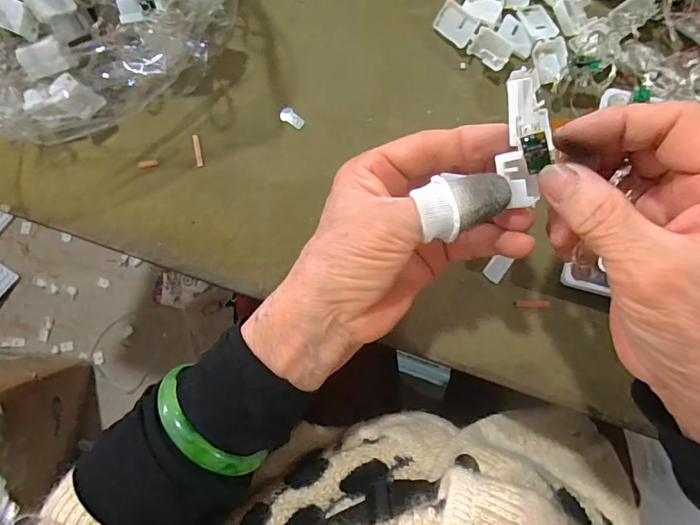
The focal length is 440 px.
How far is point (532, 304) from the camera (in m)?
0.278
